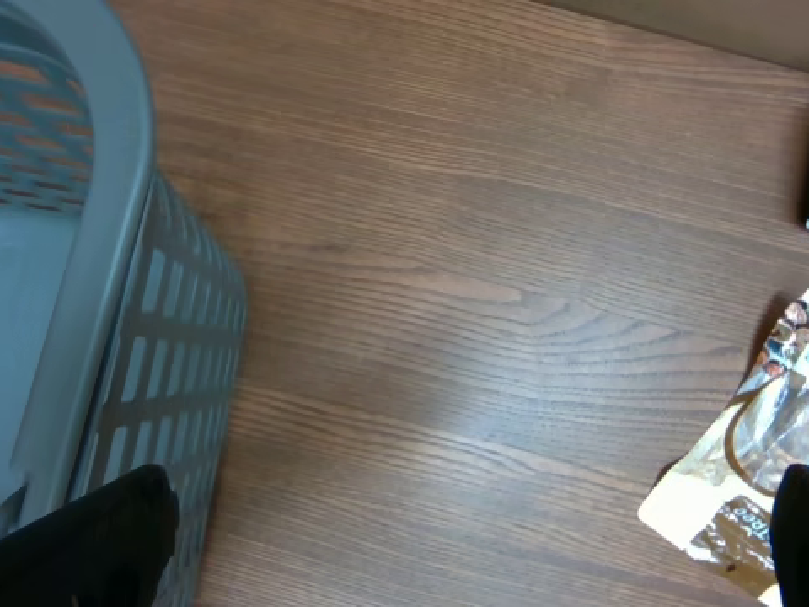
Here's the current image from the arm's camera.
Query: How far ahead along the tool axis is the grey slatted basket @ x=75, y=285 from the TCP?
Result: About 0.070 metres.
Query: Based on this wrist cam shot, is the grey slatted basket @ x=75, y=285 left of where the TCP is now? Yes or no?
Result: Yes.
